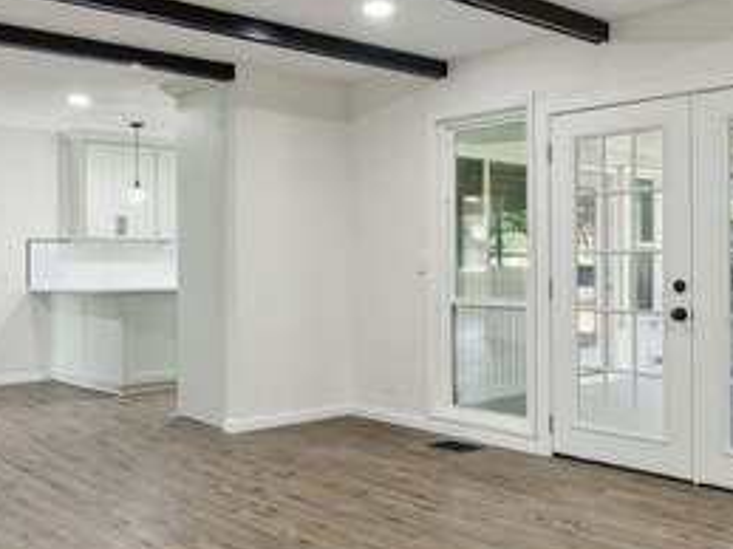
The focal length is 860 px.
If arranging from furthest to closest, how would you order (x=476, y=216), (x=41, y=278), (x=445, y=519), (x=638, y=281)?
(x=41, y=278) > (x=476, y=216) > (x=638, y=281) > (x=445, y=519)

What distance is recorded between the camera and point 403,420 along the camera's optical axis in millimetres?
6278

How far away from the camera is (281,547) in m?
3.81

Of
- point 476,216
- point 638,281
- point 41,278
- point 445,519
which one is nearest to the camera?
point 445,519

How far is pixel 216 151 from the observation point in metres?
6.25

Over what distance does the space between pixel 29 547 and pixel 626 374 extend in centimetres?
323

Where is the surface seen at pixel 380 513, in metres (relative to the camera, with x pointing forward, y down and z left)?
(4.25, 1.16, -0.08)

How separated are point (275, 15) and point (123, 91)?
251 cm

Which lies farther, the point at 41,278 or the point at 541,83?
the point at 41,278

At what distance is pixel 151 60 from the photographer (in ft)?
18.2

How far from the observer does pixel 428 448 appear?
5.60 metres

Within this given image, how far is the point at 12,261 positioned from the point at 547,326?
5.78m

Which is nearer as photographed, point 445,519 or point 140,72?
point 445,519

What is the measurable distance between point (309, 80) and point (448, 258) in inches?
69.1

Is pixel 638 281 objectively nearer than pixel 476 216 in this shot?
Yes

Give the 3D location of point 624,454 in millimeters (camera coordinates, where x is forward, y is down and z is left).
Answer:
(4955, 1030, -1491)

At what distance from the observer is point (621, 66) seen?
4.87 meters

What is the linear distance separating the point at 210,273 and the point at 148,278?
11.4 ft

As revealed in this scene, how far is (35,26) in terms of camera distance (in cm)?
494

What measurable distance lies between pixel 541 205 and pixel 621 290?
0.73 meters

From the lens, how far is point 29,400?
25.3ft

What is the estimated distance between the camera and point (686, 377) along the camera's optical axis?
4.60 m

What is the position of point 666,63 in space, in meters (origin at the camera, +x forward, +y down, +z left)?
(4.63, -1.16, -1.65)
